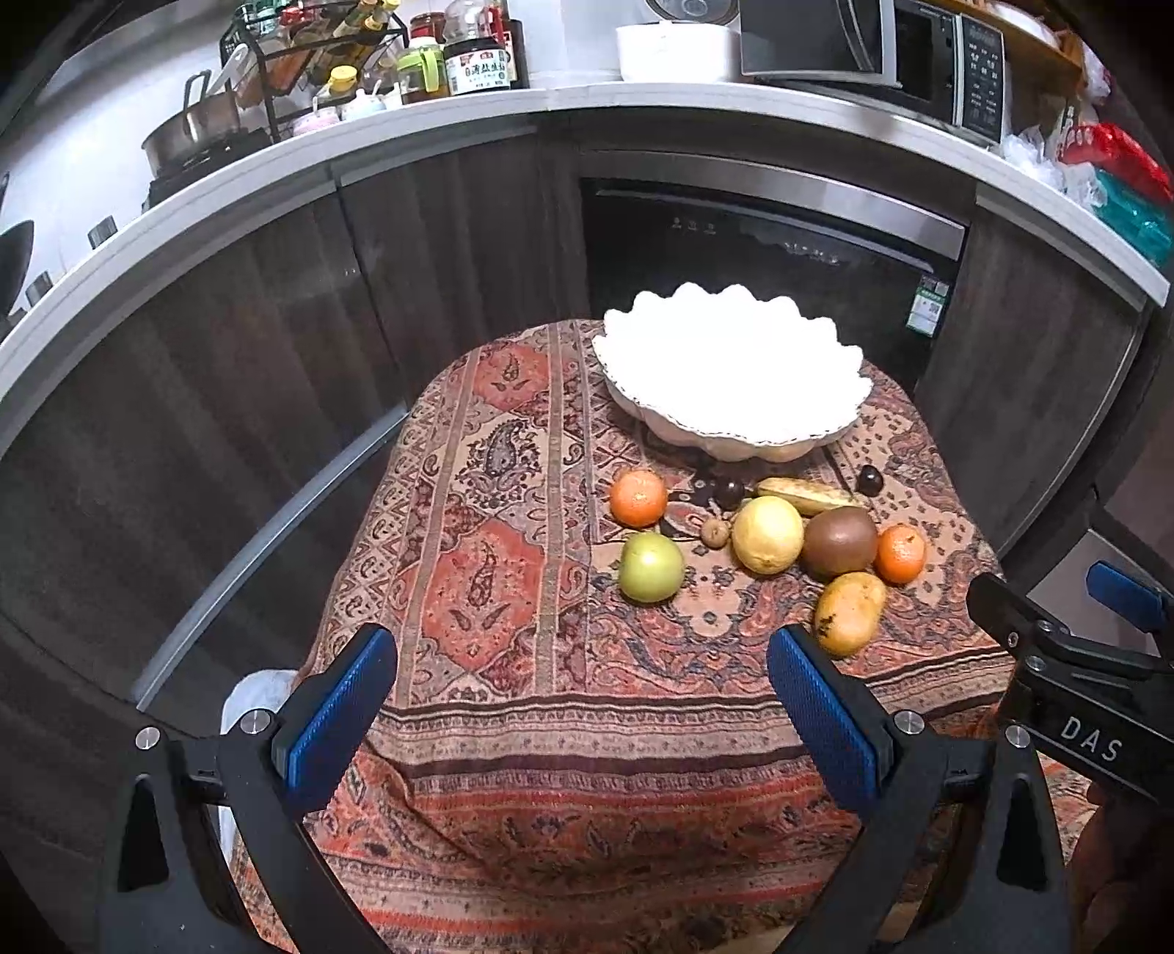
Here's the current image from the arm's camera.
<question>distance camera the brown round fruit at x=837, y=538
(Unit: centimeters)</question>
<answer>Somewhere near 28.7 centimeters.</answer>
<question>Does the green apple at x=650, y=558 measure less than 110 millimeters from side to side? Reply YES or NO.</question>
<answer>YES</answer>
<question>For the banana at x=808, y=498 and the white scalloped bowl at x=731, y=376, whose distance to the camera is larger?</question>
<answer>The white scalloped bowl, it's more distant.</answer>
